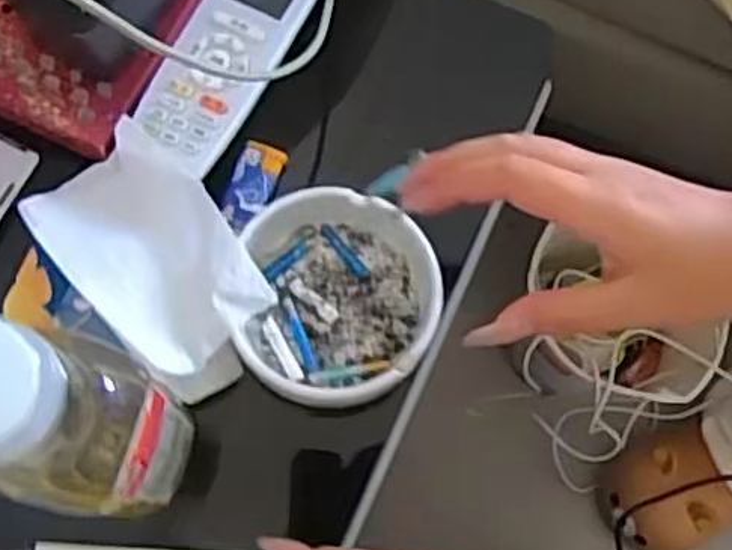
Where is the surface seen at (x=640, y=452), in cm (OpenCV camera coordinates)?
(26.1, 17.0, 85.7)

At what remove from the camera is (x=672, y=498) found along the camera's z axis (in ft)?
2.76

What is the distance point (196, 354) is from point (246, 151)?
0.11m

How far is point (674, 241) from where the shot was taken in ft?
1.10

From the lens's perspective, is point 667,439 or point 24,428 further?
point 667,439

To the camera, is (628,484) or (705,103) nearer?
(705,103)

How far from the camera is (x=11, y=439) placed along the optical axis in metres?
0.24

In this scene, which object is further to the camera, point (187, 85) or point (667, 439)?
point (667, 439)

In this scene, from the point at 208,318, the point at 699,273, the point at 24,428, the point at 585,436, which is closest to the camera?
the point at 24,428

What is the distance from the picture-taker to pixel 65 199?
45.8cm

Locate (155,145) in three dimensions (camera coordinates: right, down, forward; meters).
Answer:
(-0.105, -0.065, 0.447)

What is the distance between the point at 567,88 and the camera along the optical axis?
2.542 feet

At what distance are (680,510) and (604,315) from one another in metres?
0.58

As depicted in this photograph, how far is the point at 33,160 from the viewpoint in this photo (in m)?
0.47

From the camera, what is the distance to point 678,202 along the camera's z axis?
0.34 m

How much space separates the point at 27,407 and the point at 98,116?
23.8 cm

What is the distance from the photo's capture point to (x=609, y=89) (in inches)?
30.01

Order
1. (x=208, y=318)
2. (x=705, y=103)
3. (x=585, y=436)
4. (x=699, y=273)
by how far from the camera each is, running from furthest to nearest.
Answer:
(x=585, y=436)
(x=705, y=103)
(x=208, y=318)
(x=699, y=273)

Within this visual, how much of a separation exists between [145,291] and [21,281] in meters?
0.06

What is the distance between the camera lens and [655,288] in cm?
33.7

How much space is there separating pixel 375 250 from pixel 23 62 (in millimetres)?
205

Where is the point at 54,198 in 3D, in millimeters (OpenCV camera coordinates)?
(-159, -39, 452)

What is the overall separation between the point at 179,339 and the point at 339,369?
0.08 m
